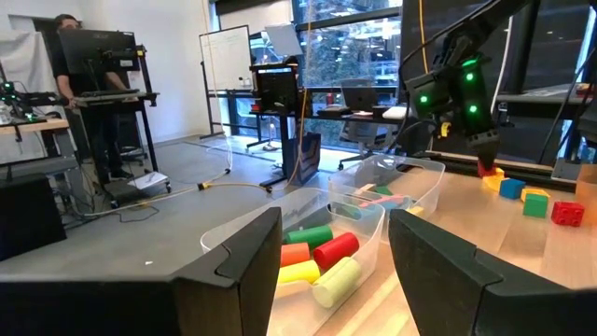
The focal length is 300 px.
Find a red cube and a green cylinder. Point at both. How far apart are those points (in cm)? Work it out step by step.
Red cube: at (566, 215), depth ≈ 46.9 cm
Green cylinder: at (315, 236), depth ≈ 41.0 cm
Offset in the image plane ≈ 39.8 cm
Depth offset = 46.9 − 41.0 = 5.9 cm
Total distance = √(offset in the image plane² + depth offset²) = √(39.8² + 5.9²) = 40.2 cm
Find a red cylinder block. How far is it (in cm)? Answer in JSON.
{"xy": [340, 247], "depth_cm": 38.7}
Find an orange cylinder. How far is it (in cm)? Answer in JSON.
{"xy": [295, 255], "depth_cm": 37.5}
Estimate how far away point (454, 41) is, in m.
0.516
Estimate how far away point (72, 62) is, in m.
2.242
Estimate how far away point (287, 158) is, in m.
3.155
